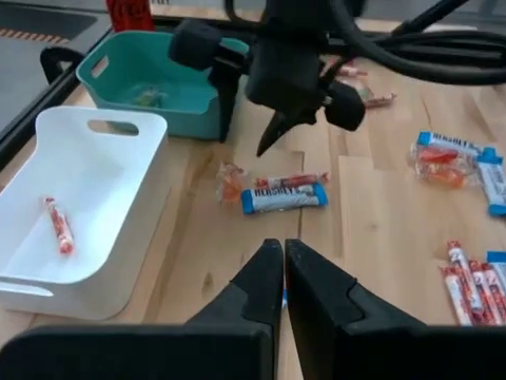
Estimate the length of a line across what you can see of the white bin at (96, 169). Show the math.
Real size: about 20.4 cm
Edge pixels: (9, 309), (84, 108)
Apparent size = sqrt((84 - 9)^2 + (309 - 108)^2) = 215 px
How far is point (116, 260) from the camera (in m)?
0.256
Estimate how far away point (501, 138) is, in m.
0.469
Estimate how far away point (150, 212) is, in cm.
32.7
